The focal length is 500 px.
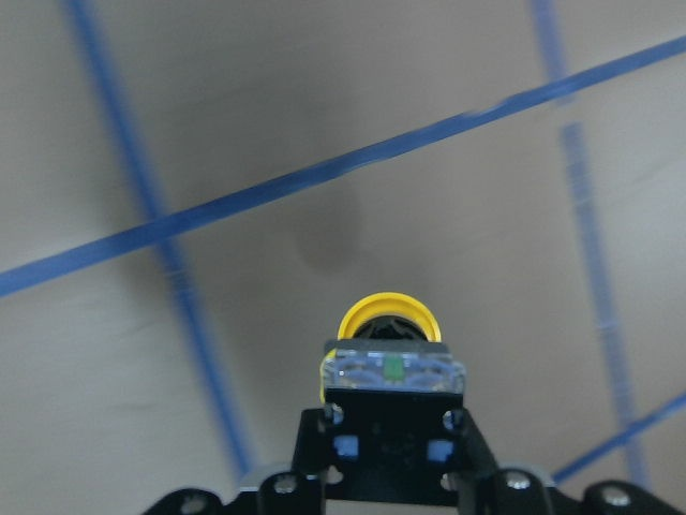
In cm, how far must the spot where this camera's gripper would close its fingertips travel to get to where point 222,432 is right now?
12.3

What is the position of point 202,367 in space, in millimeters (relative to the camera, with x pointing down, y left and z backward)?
(55, 72, -247)

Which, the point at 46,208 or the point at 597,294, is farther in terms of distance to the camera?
the point at 597,294

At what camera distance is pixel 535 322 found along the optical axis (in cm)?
31.1

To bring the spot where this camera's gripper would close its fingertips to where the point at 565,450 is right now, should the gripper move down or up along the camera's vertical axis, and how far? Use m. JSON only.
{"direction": "down", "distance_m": 0.069}

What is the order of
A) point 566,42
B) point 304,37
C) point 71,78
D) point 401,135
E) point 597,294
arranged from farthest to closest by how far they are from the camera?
1. point 597,294
2. point 566,42
3. point 401,135
4. point 304,37
5. point 71,78

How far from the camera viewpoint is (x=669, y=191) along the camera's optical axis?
0.339 m

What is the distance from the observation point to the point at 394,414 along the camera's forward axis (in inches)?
4.95

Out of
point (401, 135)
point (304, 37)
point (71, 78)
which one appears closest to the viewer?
point (71, 78)

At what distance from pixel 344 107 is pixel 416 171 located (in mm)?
53

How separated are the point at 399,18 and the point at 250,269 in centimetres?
15.6

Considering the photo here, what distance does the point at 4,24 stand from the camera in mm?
209

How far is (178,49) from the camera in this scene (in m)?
0.232

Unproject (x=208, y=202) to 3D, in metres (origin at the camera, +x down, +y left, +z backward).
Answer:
(-0.027, 0.068, -0.242)

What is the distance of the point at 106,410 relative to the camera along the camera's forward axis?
234mm

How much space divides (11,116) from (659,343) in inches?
16.04

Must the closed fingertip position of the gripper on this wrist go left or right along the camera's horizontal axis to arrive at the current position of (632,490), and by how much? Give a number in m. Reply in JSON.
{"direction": "right", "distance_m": 0.048}

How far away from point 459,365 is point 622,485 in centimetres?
4.4

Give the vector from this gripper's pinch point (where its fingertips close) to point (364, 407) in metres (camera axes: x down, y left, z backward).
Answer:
(-0.020, 0.007, 0.034)

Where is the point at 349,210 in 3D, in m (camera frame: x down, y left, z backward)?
(-0.025, -0.001, -0.265)

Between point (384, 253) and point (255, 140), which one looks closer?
point (255, 140)

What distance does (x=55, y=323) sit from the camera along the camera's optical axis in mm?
224

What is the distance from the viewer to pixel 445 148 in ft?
0.922

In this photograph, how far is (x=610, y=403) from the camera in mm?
337

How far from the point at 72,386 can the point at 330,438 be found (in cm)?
15.7

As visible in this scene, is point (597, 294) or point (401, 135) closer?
point (401, 135)

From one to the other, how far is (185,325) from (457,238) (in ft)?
0.512
